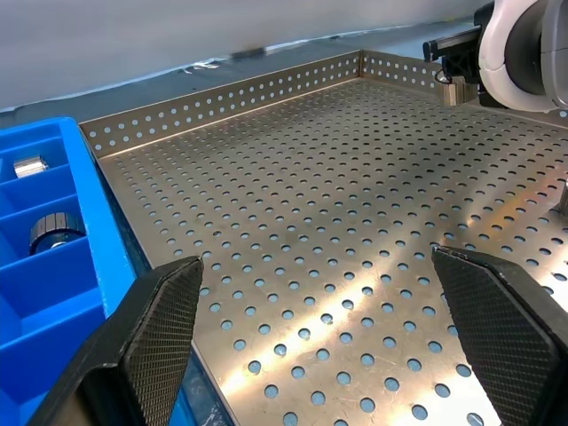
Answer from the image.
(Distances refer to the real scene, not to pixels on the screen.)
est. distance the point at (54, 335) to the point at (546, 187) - 34 centimetres
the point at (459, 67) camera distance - 24 centimetres
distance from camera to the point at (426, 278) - 21 centimetres
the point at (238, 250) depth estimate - 25 centimetres
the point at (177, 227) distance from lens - 28 centimetres
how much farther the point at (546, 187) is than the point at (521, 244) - 4 centimetres
